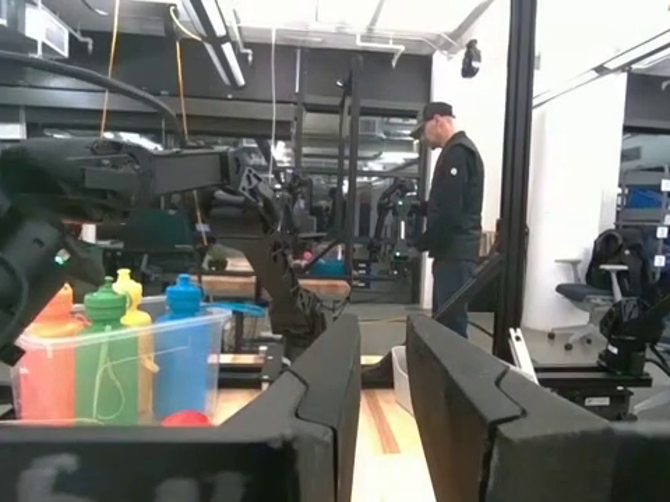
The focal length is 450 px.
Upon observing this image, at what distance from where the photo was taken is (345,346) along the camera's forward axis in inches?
3.37

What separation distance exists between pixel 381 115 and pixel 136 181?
440.8 cm

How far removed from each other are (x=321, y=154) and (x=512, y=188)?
3574 mm

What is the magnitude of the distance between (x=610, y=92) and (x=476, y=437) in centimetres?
464.5

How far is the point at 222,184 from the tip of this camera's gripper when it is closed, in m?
0.400

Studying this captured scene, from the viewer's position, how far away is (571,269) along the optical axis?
374.5 cm

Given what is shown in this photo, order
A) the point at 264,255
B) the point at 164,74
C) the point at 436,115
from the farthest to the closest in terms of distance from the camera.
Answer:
the point at 164,74
the point at 436,115
the point at 264,255

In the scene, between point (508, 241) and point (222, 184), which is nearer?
point (222, 184)

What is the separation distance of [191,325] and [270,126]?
156.68 inches

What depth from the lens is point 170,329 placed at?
55.8 centimetres

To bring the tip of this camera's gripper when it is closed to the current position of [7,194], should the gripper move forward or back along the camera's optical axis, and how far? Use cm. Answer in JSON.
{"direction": "forward", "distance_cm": 13.6}

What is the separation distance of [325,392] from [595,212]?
4.330 m

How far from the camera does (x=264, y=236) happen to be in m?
0.554

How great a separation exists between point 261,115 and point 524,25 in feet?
12.450

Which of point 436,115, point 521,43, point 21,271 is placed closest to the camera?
point 21,271

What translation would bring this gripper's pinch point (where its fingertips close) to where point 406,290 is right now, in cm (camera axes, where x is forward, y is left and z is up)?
(412.2, -66.1, -35.5)

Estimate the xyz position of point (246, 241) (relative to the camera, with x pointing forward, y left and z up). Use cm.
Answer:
(56.3, 10.9, 1.1)

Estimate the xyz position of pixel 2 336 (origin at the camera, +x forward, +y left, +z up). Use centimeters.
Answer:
(24.0, 17.5, -4.5)

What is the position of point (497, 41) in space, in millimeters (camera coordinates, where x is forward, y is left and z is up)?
(3760, -1366, 1764)

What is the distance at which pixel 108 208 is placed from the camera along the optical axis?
29.4 centimetres

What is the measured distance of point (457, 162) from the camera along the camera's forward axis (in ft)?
7.802

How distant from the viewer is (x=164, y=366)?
0.559m

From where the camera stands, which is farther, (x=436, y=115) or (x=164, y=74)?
(x=164, y=74)

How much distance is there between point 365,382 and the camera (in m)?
0.795

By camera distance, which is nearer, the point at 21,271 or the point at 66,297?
the point at 21,271

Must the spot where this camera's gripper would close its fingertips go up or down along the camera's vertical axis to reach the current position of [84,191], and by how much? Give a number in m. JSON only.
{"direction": "up", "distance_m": 0.056}

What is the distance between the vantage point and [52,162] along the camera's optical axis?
0.848 feet
